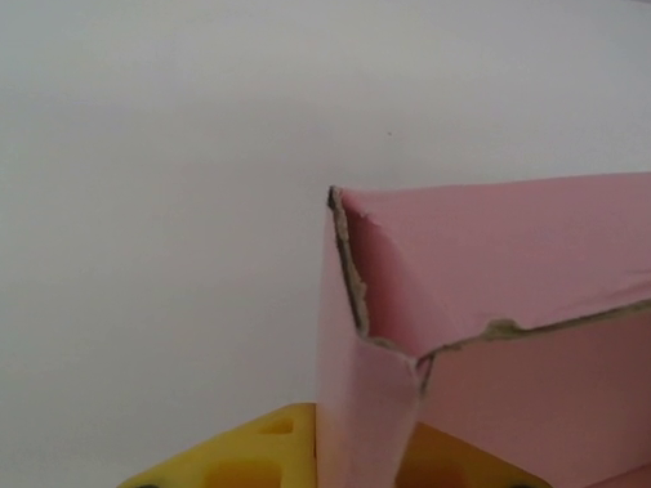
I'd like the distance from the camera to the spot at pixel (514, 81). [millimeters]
about 403 millimeters

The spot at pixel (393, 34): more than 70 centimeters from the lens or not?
no

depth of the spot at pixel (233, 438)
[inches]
about 3.0 inches

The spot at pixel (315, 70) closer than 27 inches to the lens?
yes

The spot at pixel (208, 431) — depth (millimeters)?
about 216 millimeters

